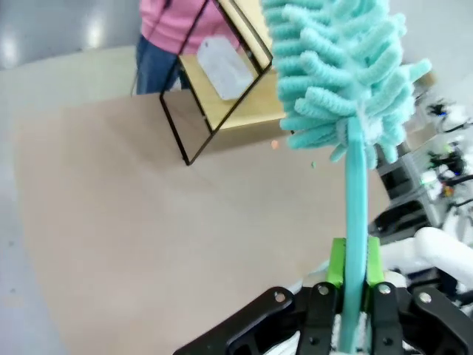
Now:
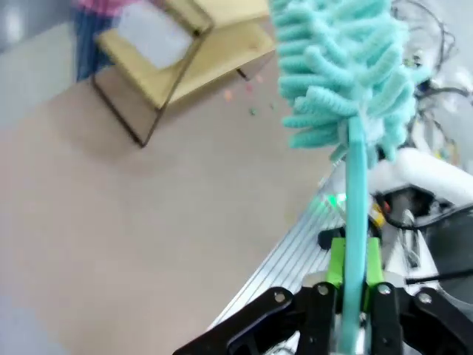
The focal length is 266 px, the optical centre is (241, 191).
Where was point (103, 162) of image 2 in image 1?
[149, 166]
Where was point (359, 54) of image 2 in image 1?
moved
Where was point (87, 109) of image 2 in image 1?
[148, 118]
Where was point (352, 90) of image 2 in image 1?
moved
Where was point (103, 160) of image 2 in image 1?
[150, 164]
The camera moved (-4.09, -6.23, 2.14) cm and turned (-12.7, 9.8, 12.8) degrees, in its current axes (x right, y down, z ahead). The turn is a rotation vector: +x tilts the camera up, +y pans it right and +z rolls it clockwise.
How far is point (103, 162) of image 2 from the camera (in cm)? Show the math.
In image 1: (149, 166)
Lens distortion: too large to triangulate
Estimated depth ≈ 50.8 cm
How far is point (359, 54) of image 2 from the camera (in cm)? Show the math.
In image 1: it moved, so can't triangulate
Estimated depth ≈ 12.1 cm
